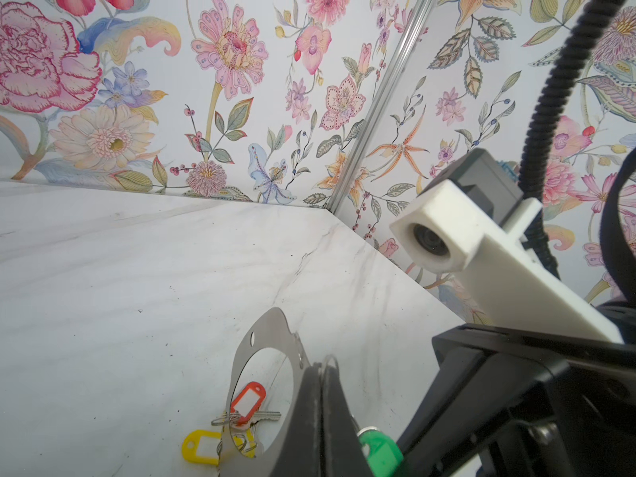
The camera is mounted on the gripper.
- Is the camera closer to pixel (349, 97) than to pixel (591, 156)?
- no
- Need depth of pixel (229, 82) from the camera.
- 0.54 meters
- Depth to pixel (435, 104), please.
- 0.75 meters
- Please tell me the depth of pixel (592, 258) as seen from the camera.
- 0.55 meters
